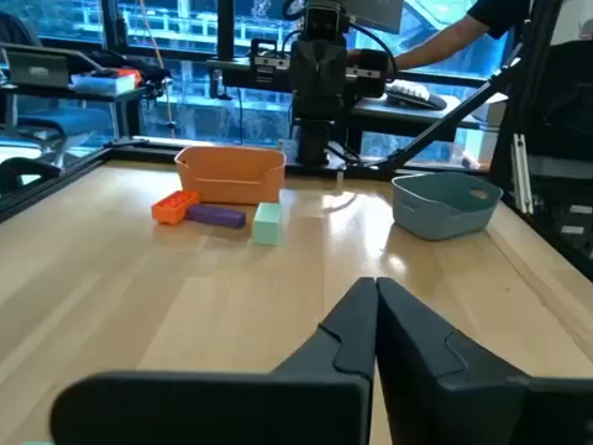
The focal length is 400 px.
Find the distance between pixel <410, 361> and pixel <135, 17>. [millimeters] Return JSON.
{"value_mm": 3819}

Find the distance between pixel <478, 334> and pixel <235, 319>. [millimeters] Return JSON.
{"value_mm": 228}

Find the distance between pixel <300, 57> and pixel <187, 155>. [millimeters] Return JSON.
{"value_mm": 233}

